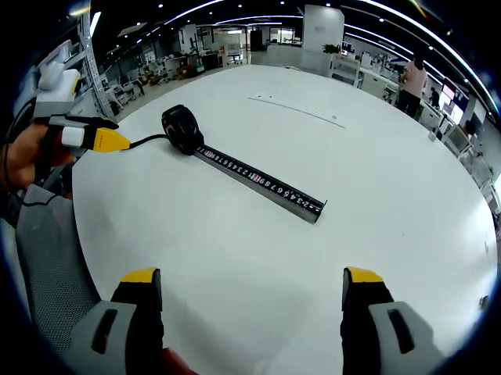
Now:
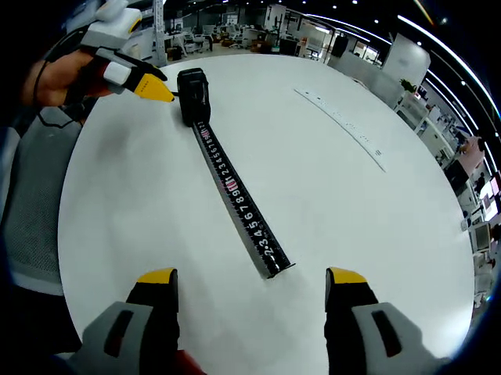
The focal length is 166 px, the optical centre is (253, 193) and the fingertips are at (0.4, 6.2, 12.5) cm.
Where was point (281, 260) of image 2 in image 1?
[316, 204]
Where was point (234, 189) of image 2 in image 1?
[259, 179]
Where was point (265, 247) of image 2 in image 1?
[302, 202]
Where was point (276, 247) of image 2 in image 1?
[310, 198]
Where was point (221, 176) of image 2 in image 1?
[244, 175]
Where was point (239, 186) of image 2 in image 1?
[262, 176]
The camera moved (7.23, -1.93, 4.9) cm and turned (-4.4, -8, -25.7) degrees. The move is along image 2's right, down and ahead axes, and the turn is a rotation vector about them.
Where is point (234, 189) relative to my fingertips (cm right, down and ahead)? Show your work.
In image 1: (259, 179)
Lens distortion: small
Without the rotation = (259, 179) rotated by (4.4, 8, 25.7) degrees = (290, 175)
Disparity in x = 290 - 234 = 56 px
Pixels from centre = 290 - 253 = 37 px
Depth = (focal length · move right - pixels from centre · move ahead) / disparity = (166 · 7.23 - 37 · 4.9) / 56 = (1200.18 - 181.3) / 56 = 1018.88 / 56 = 18.2 cm
Right of the camera = (x - centre x) · depth / focal length = (234 - 253) · 18.2 / 166 = -2.1 cm
Down from the camera = (y - centre y) · depth / focal length = (189 - 193) · 18.2 / 166 = -0.4 cm
From the fingertips = (right, down, depth) - fingertips = (-2.1, -0.4, 18.2) - (0.4, 6.2, 12.5) = (-2.5, -6.6, 5.7) cm
Between the fingers? no
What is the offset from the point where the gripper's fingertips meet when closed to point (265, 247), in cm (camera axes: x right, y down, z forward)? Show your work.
In image 1: (302, 202)
Lens distortion: small
Without the rotation = (302, 202) rotated by (4.4, 8, 25.7) degrees = (321, 216)
Disparity in x = 321 - 265 = 56 px
Pixels from centre = 321 - 253 = 68 px
Depth = (focal length · move right - pixels from centre · move ahead) / disparity = (166 · 7.23 - 68 · 4.9) / 56 = (1200.18 - 333.2) / 56 = 866.98 / 56 = 15.5 cm
Right of the camera ≈ 1.2 cm
Down from the camera ≈ 5.3 cm
From the fingertips = (right, down, depth) - fingertips = (1.2, 5.3, 15.5) - (0.4, 6.2, 12.5) = (0.8, -0.9, 3.0) cm
Between the fingers? no
